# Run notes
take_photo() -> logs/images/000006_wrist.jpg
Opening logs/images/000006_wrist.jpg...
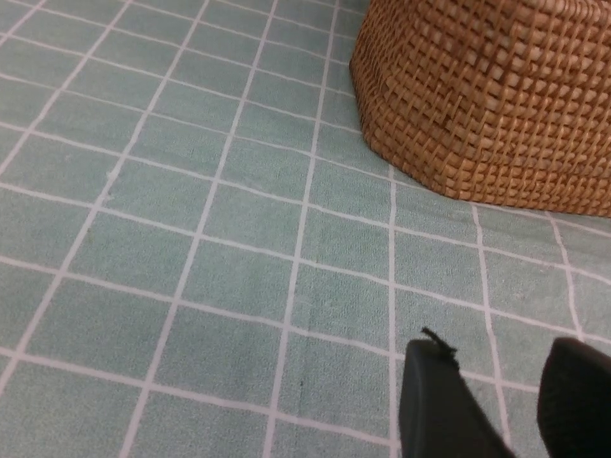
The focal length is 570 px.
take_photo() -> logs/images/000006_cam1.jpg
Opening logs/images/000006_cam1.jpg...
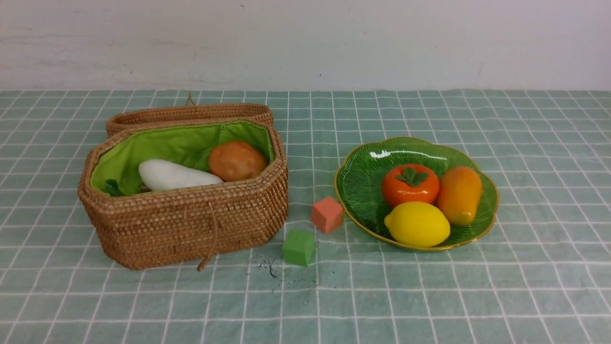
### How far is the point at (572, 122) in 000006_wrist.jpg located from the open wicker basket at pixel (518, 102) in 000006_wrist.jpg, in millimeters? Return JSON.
{"answer_mm": 34}

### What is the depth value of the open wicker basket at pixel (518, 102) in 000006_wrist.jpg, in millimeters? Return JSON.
{"answer_mm": 290}

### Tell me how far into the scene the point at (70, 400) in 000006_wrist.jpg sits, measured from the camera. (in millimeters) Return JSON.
{"answer_mm": 192}

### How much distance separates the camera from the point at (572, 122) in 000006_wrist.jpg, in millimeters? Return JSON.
{"answer_mm": 302}

